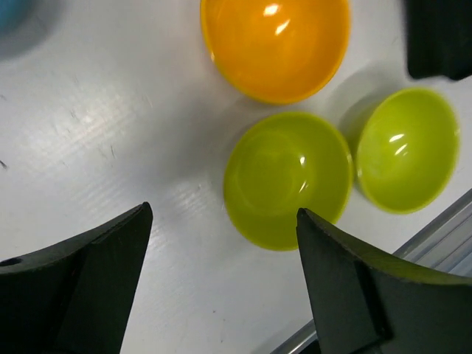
Q1. how far from the round lime-green plastic bowl located at (x=290, y=162) are the gripper tips right now
Reply in plain English.
A1. From the fingertips, the distance to the round lime-green plastic bowl located at (x=290, y=162) comes to 14.2 cm.

